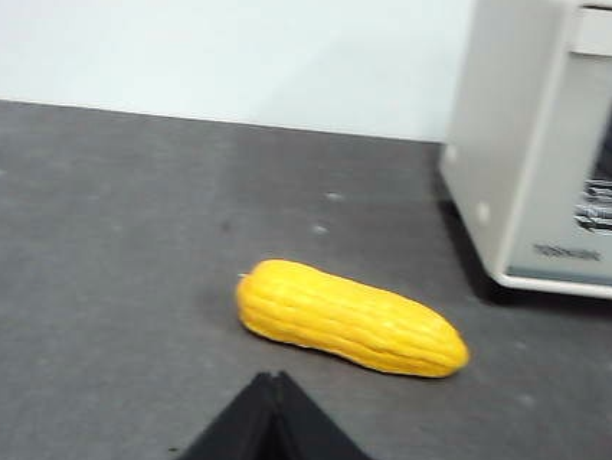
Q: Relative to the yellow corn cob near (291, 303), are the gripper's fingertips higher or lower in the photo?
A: lower
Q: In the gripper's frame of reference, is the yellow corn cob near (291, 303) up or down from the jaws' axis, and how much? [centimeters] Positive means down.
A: 8.2
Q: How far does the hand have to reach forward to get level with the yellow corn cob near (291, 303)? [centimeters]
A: 23.5
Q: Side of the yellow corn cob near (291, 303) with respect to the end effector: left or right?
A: right
